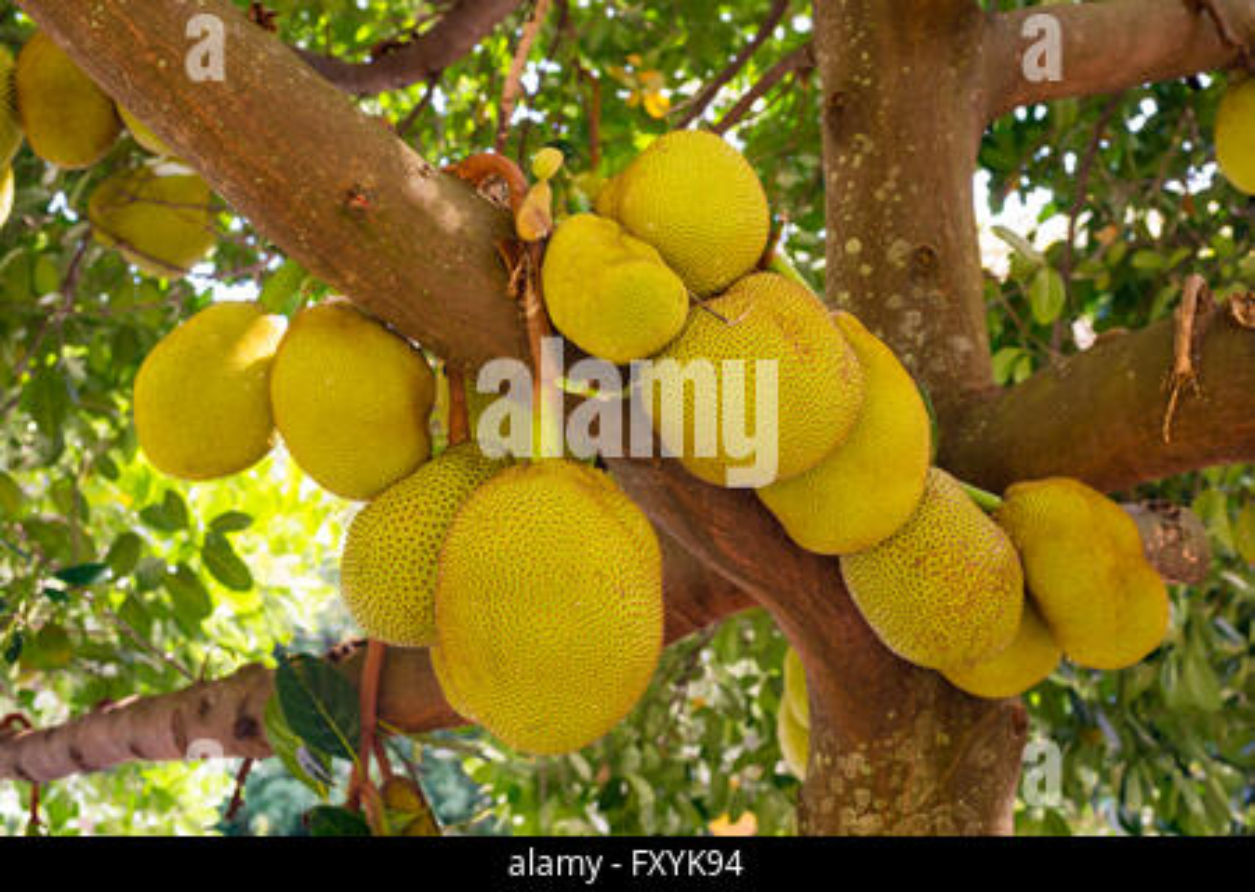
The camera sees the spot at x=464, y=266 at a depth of 1.91 m.
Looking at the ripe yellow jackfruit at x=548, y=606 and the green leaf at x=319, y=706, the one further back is the green leaf.
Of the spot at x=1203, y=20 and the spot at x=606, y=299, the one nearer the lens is the spot at x=606, y=299.
